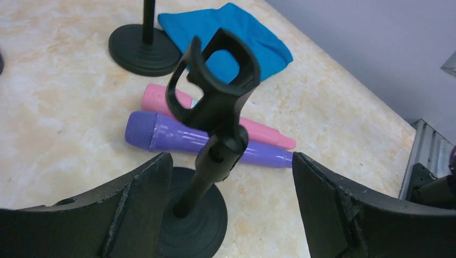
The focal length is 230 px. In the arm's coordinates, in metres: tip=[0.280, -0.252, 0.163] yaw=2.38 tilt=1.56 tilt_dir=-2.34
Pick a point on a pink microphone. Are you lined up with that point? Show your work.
Pink microphone: pixel (265, 134)
Spot straight below the gripper: (231, 159)
Gap right in the picture ≈ 0.096 m
Gap up in the picture ≈ 0.133 m
Picture right, in the arm's axes = (cos(yaw), sin(yaw)) = (cos(2.38), sin(2.38)) = (-0.724, 0.690)
Picture up, in the arm's axes = (-sin(yaw), cos(yaw)) = (-0.690, -0.724)
Move = gap right × picture right + gap up × picture up = 0.096 × (-0.724, 0.690) + 0.133 × (-0.690, -0.724) = (-0.161, -0.030) m
New position = tip + move = (0.280, -0.252) + (-0.161, -0.030) = (0.119, -0.282) m
Length of the move = √((-0.161)² + (-0.030)²) = 0.164 m
Lined up (within 0.02 m)? 0.164 ≥ 0.02, so no
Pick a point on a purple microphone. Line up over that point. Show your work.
Purple microphone: pixel (156, 133)
Spot straight below the gripper: (231, 159)
Gap right in the picture ≈ -0.053 m
Gap up in the picture ≈ 0.082 m
Picture right, in the arm's axes = (cos(yaw), sin(yaw)) = (cos(2.38), sin(2.38)) = (-0.724, 0.690)
Picture up, in the arm's axes = (-sin(yaw), cos(yaw)) = (-0.690, -0.724)
Move = gap right × picture right + gap up × picture up = -0.053 × (-0.724, 0.690) + 0.082 × (-0.690, -0.724) = (-0.018, -0.096) m
New position = tip + move = (0.280, -0.252) + (-0.018, -0.096) = (0.262, -0.348) m
Length of the move = √((-0.018)² + (-0.096)²) = 0.098 m
Lined up to begin with (within 0.02 m)? 0.098 ≥ 0.02, so no
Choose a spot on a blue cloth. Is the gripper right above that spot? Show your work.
Blue cloth: pixel (184, 25)
Spot straight below the gripper: (231, 159)
Gap right in the picture ≈ -0.054 m
Gap up in the picture ≈ 0.338 m
Picture right, in the arm's axes = (cos(yaw), sin(yaw)) = (cos(2.38), sin(2.38)) = (-0.724, 0.690)
Picture up, in the arm's axes = (-sin(yaw), cos(yaw)) = (-0.690, -0.724)
Move = gap right × picture right + gap up × picture up = -0.054 × (-0.724, 0.690) + 0.338 × (-0.690, -0.724) = (-0.194, -0.282) m
New position = tip + move = (0.280, -0.252) + (-0.194, -0.282) = (0.086, -0.534) m
Length of the move = √((-0.194)² + (-0.282)²) = 0.342 m
Lined up (within 0.02 m)? 0.342 ≥ 0.02, so no
